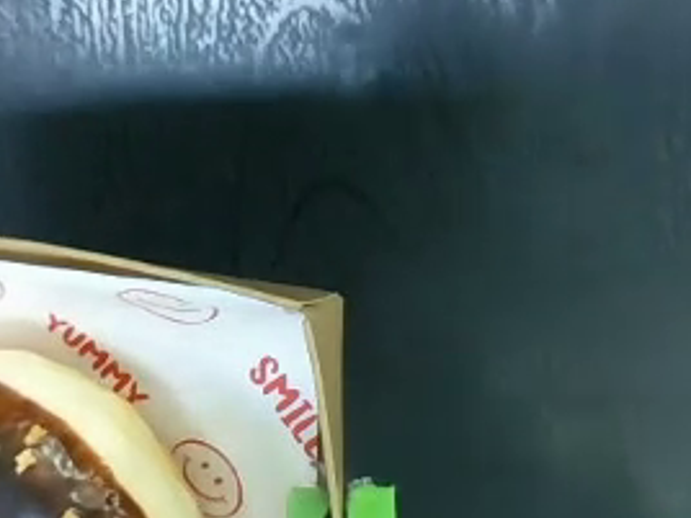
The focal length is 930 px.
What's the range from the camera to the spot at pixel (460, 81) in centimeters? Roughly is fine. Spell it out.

Twenty-four centimetres

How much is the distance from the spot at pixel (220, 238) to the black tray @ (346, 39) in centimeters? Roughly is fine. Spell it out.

Seven centimetres

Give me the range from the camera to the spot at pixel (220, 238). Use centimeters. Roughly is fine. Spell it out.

Twenty-six centimetres

